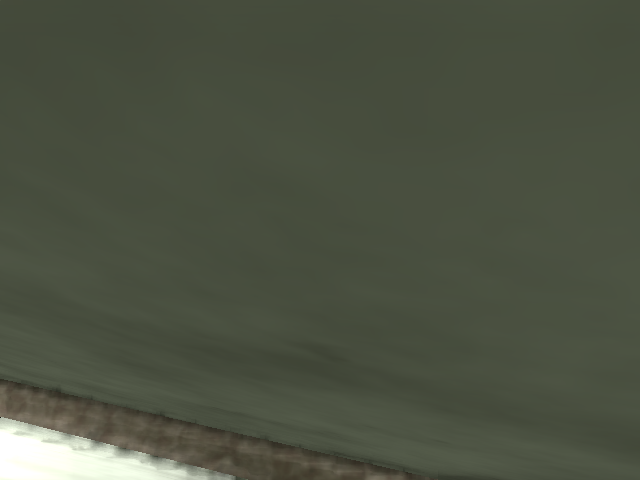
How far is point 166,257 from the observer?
290 mm

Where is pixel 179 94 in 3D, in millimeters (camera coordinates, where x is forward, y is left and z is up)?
(157, 37, 38)

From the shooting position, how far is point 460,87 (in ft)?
0.423

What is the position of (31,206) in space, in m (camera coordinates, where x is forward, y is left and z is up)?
(0.267, 0.129, 0.015)

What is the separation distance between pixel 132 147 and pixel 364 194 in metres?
0.075

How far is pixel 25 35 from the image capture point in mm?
148

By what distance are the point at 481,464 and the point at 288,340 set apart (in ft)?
1.888

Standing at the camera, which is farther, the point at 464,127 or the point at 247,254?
the point at 247,254

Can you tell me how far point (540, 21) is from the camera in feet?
0.354

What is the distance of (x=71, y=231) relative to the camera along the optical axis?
287mm

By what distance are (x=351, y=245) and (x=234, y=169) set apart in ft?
0.189

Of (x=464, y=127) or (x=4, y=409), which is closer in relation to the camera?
(x=464, y=127)

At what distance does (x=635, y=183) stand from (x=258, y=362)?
1.296ft

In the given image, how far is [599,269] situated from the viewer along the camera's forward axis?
19.4 cm

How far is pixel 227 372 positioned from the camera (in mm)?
595

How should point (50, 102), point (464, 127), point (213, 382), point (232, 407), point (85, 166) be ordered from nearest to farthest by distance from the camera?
point (464, 127) < point (50, 102) < point (85, 166) < point (213, 382) < point (232, 407)

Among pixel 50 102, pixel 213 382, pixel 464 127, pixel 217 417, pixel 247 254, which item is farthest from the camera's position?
pixel 217 417

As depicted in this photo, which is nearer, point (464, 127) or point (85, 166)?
point (464, 127)

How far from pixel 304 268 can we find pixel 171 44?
0.137m

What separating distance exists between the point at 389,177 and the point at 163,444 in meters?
1.565

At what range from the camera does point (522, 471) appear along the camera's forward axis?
810mm

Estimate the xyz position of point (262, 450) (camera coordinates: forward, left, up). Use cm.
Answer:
(150.7, 14.5, -53.0)

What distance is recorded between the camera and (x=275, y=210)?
210 mm
